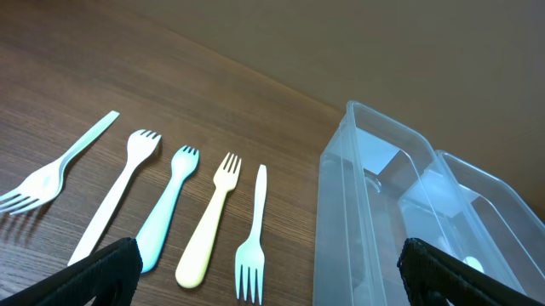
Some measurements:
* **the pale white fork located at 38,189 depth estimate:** 21.5 centimeters
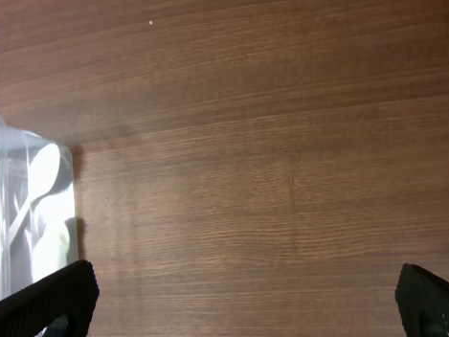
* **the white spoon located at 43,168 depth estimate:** 33.5 centimeters
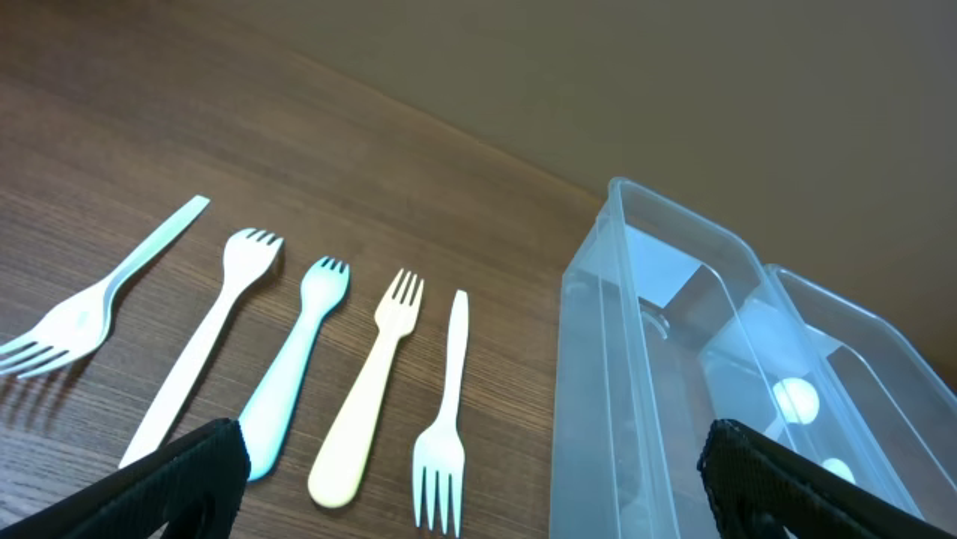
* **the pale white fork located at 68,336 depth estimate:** 21.4 centimeters
